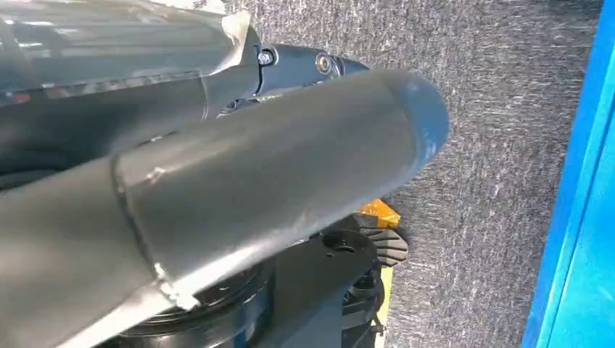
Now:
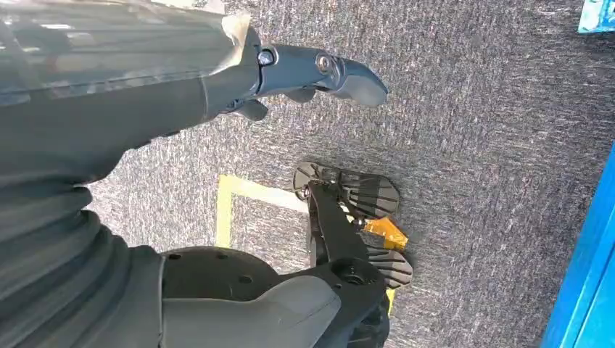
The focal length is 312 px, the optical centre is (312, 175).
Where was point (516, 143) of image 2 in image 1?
[494, 110]
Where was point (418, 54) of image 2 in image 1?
[391, 32]
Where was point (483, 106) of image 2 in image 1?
[459, 78]
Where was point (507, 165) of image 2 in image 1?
[487, 133]
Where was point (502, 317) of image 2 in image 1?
[498, 281]
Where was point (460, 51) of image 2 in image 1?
[432, 25]
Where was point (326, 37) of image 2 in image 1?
[301, 24]
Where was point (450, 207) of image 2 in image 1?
[438, 180]
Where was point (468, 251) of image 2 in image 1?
[459, 221]
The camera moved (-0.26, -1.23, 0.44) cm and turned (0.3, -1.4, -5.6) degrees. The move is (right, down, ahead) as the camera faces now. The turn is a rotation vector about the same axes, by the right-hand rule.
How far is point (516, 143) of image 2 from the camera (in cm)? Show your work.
Same point in image 1: (494, 110)
Lens distortion: small
Corrected for the turn = (494, 110) rotated by (-0.3, 1.4, 5.6) degrees = (510, 129)
Disparity in y = 129 - 143 = -14 px
Pixels from centre = 129 - 175 = -46 px
Depth = (focal length · move down - pixels from centre · move ahead) / disparity = (312 · (-1.23) - (-46) · 0.44) / (-14) = (-383.76 - (-20.24)) / (-14) = -363.52 / (-14) = 26.0 cm
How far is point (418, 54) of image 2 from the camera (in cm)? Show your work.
Same point in image 1: (391, 32)
Lens distortion: small
Corrected for the turn = (391, 32) rotated by (-0.3, 1.4, 5.6) degrees = (413, 42)
Disparity in y = 42 - 54 = -12 px
Pixels from centre = 42 - 175 = -133 px
Depth = (focal length · move down - pixels from centre · move ahead) / disparity = (312 · (-1.23) - (-133) · 0.44) / (-12) = (-383.76 - (-58.52)) / (-12) = -325.24 / (-12) = 27.1 cm
